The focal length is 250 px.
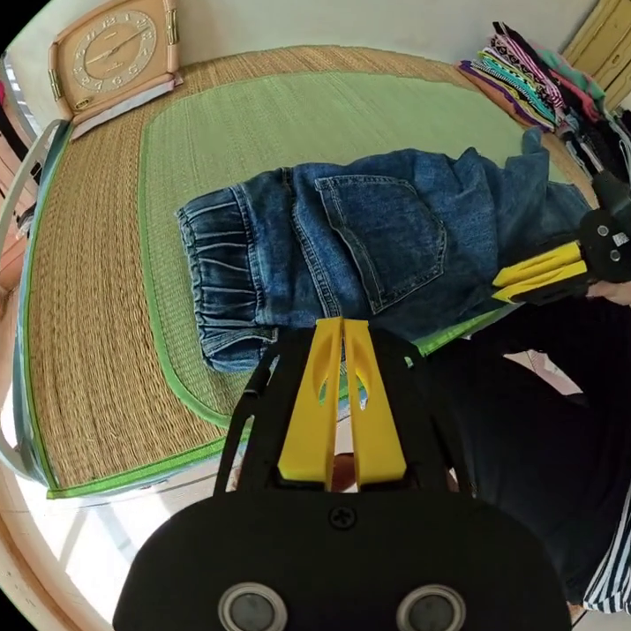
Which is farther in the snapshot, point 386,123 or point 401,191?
point 386,123

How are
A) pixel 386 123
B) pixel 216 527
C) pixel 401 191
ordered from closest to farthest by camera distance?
1. pixel 216 527
2. pixel 401 191
3. pixel 386 123

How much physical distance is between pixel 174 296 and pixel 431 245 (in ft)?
1.16

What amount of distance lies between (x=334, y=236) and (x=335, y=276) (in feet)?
0.16

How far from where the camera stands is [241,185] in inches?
10.86

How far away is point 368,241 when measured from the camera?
0.31 metres

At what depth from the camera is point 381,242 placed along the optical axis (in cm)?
31.0

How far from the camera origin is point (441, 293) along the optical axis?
1.002ft

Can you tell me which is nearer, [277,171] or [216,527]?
[216,527]

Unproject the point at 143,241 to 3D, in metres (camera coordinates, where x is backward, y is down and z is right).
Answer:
(-0.318, -0.112, -0.259)

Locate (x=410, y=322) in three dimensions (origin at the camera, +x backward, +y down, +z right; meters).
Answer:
(-0.289, 0.008, 0.116)

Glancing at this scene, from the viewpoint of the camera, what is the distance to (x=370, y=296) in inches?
11.21

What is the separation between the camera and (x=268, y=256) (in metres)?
0.27

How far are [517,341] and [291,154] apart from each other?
2.579ft

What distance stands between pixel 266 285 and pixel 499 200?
411 mm

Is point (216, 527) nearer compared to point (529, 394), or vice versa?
point (216, 527)

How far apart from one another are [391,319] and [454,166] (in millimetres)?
274

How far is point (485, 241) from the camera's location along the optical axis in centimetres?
31.2

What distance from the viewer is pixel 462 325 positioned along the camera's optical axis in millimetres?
298

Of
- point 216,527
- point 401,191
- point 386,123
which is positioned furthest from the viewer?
point 386,123

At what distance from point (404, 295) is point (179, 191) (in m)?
0.38

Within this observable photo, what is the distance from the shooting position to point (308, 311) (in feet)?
0.90

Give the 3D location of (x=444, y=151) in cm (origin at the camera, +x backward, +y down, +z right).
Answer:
(-43.2, -36.7, 27.0)
